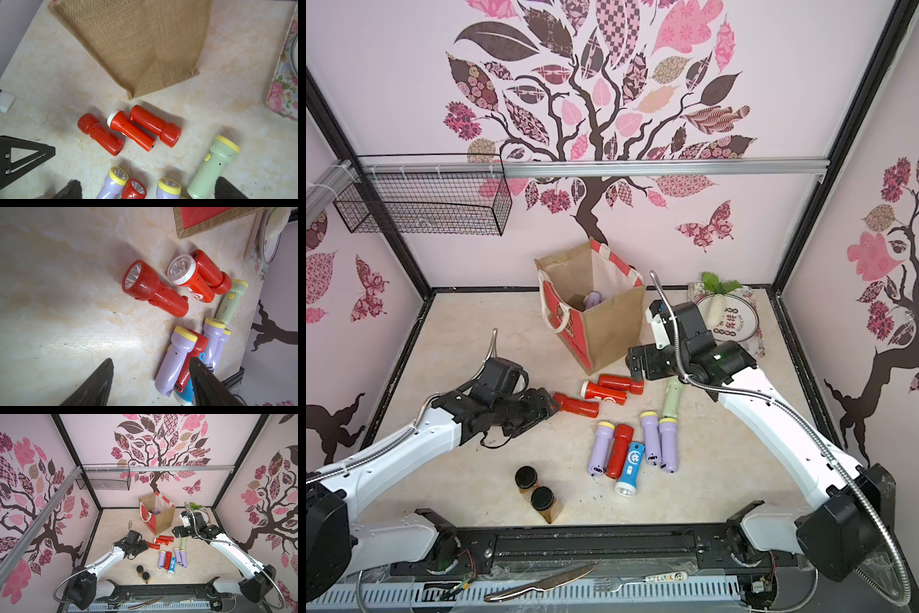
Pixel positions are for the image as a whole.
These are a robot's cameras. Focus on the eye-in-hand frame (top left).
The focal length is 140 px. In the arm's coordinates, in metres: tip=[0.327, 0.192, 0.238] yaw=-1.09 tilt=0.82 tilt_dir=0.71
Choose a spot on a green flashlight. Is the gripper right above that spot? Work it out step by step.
Green flashlight: pixel (211, 169)
Where the gripper would land: (171, 168)
Gap right in the image: about 0.077 m
Gap up in the image: about 0.002 m
Image right, in the arm's axes = (cos(yaw), sin(yaw)) = (cos(-1.09), sin(-1.09)) = (0.462, -0.887)
Image up, in the arm's axes = (-sin(yaw), cos(yaw)) = (0.887, 0.462)
Move = gap right * image right + gap up * image up = 0.077 * (0.462, -0.887) + 0.002 * (0.887, 0.462) = (0.037, -0.067) m
Target = tip + move = (0.327, 0.192) + (0.037, -0.067) = (0.364, 0.125) m
Distance to move = sqrt(0.037^2 + (-0.067)^2) = 0.077 m
Lined up (within 0.02 m)? 0.077 >= 0.02, so no
